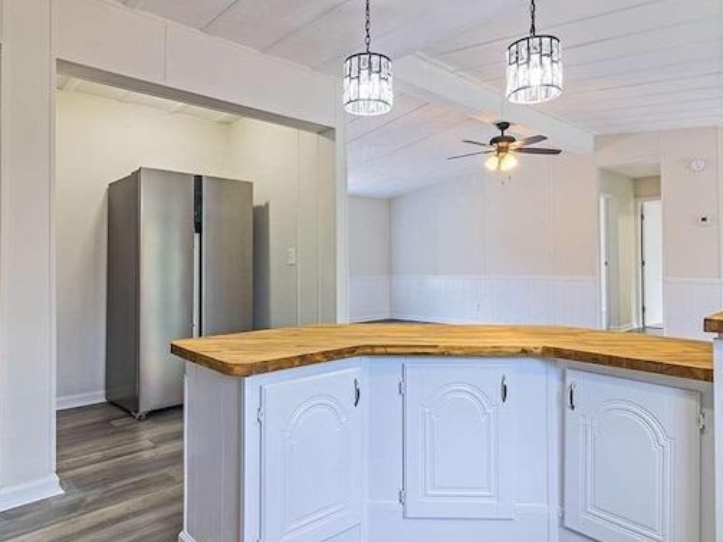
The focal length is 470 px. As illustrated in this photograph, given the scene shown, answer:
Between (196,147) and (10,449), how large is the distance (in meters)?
3.01

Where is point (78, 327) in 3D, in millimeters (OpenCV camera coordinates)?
(-2295, 456, 3807)

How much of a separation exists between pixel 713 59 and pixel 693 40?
1.58 feet

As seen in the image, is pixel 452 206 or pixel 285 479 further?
pixel 452 206

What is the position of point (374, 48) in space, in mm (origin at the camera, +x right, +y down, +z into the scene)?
(76, -1314, 2796)

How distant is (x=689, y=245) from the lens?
5.90 metres

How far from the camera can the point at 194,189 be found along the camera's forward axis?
3.74 metres

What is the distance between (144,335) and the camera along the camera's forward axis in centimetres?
346

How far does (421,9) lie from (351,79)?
788mm

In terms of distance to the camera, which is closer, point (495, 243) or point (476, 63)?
point (476, 63)

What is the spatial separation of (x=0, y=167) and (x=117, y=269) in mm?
1744

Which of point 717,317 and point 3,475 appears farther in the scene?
point 3,475

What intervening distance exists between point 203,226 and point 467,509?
2.88 m

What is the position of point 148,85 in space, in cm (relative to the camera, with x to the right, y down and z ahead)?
(-114, -99, 253)

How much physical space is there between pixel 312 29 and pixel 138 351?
2.51 m

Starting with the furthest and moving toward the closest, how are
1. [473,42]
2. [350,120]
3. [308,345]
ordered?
1. [350,120]
2. [473,42]
3. [308,345]

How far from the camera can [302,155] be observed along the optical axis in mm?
3710

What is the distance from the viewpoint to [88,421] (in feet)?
11.1

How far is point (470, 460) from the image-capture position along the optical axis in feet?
5.91

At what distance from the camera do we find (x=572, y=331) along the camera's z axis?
209 centimetres

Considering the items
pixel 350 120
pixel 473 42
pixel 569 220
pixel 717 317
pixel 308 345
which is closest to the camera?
pixel 717 317

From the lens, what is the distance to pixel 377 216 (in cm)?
912

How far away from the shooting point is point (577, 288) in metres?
6.74
